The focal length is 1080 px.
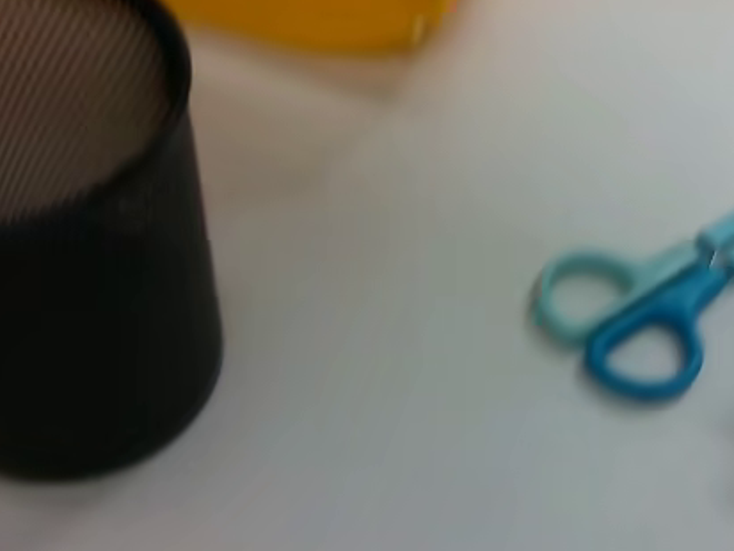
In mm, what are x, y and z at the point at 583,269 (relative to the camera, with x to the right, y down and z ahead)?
(72, -2, 355)

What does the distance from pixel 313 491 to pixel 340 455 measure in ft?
0.044

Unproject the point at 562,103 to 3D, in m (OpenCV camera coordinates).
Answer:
(0.074, -0.065, 0.414)

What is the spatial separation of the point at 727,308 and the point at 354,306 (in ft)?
0.398

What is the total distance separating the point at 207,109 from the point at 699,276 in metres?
0.183

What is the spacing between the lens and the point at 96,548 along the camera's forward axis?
281 mm

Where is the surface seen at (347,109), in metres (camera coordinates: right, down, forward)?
(-0.007, -0.061, 0.403)

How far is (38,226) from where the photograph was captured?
22.2 cm

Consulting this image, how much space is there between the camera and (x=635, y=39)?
44.4 cm

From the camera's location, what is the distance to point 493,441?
0.308 meters

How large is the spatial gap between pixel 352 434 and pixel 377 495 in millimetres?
21

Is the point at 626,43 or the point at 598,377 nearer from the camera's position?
the point at 598,377

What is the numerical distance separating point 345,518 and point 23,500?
85 millimetres

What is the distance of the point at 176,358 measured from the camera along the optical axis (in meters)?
0.285

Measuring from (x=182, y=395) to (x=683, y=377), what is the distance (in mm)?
148

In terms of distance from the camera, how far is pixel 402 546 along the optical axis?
0.935 feet

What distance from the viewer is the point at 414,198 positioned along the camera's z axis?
37.4 centimetres

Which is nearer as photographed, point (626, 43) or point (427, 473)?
point (427, 473)

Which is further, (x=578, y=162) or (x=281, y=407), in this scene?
(x=578, y=162)

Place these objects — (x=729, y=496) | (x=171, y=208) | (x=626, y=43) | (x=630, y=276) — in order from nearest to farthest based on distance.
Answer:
(x=171, y=208) → (x=729, y=496) → (x=630, y=276) → (x=626, y=43)

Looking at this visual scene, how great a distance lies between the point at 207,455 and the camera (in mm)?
301

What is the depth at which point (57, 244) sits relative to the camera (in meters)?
0.228

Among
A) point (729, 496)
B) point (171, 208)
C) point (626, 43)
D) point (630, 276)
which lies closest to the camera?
point (171, 208)
